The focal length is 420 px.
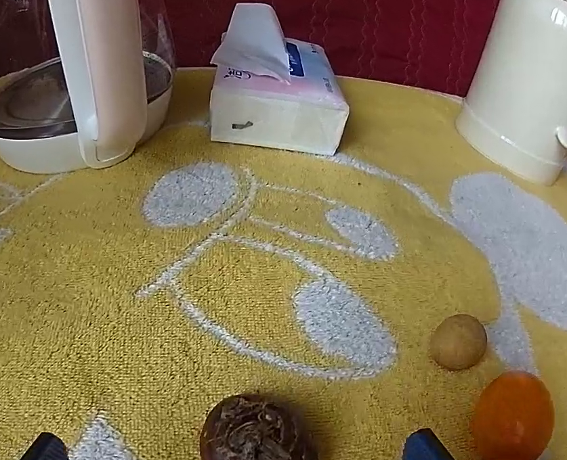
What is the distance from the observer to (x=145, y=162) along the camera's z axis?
0.261 m

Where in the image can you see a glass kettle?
(66, 24)

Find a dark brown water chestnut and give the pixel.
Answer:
(257, 449)

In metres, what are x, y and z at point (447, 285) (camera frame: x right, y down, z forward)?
(0.091, 0.027, 0.218)

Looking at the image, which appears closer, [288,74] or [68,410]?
[68,410]

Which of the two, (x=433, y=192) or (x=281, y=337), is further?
(x=433, y=192)

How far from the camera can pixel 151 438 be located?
13.4cm

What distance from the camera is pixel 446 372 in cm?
17.9

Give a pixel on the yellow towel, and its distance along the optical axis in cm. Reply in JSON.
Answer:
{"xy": [34, 274], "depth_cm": 17.7}

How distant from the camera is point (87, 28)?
0.157 m

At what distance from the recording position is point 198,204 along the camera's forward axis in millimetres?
233

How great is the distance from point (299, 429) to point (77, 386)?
9.0 cm

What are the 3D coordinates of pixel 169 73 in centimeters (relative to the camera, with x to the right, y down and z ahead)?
(-8.2, -12.2, 29.4)

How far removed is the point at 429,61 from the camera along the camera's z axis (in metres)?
0.796

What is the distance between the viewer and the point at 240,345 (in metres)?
0.171

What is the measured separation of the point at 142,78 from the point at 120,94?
0.014 m

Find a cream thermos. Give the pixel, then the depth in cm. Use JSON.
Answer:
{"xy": [542, 59], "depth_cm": 29.2}

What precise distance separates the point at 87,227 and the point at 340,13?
2.327ft

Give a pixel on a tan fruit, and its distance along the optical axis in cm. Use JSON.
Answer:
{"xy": [458, 341], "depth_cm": 17.3}

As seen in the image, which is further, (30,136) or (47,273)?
(30,136)

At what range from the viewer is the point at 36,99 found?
22.3 cm

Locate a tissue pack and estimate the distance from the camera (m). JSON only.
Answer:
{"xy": [274, 86], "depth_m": 0.270}

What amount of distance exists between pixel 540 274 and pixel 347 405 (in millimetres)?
181
